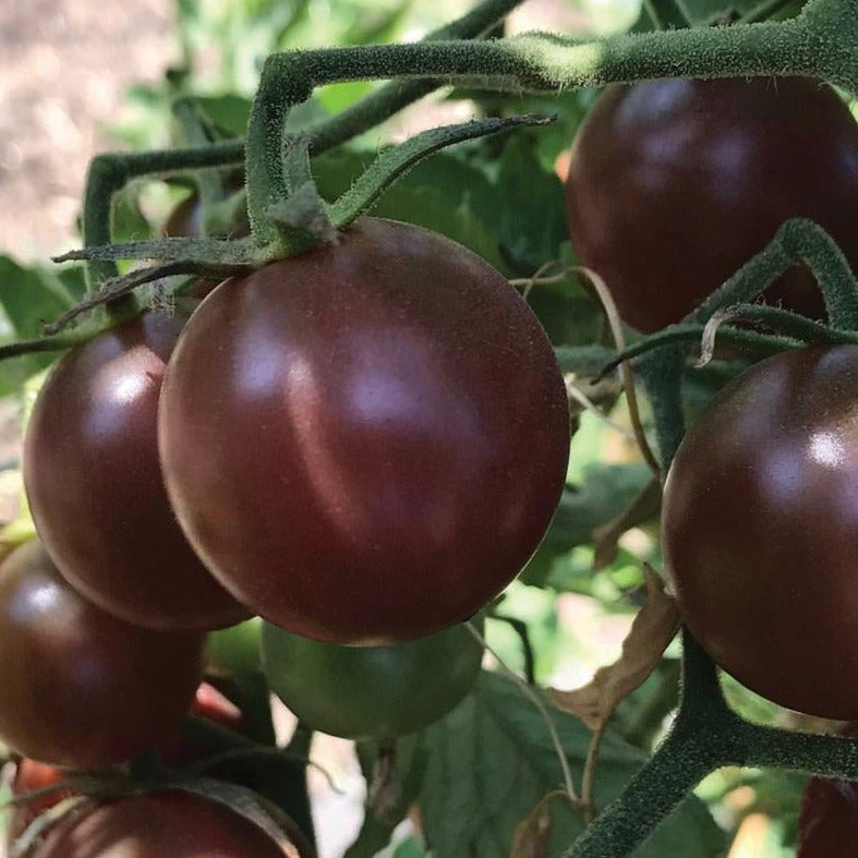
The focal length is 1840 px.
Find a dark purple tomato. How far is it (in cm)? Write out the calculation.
Pixel: (365, 434)
Opposite edges: (267, 617), (463, 248)
Size in pixels = sqrt((463 - 267)^2 + (617 - 248)^2) = 418 px
True size: about 3.5 cm
Distance = focal length * true size / size in pixels = 1840 * 3.5 / 418 = 15.4 cm
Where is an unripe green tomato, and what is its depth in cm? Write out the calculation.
Pixel: (371, 680)
Opposite edges: (268, 683), (475, 676)
Size in pixels = sqrt((475 - 268)^2 + (683 - 676)^2) = 207 px
True size: about 2.4 cm
Distance = focal length * true size / size in pixels = 1840 * 2.4 / 207 = 21.3 cm
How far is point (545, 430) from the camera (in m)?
0.158
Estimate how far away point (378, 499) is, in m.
0.154
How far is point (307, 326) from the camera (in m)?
0.154
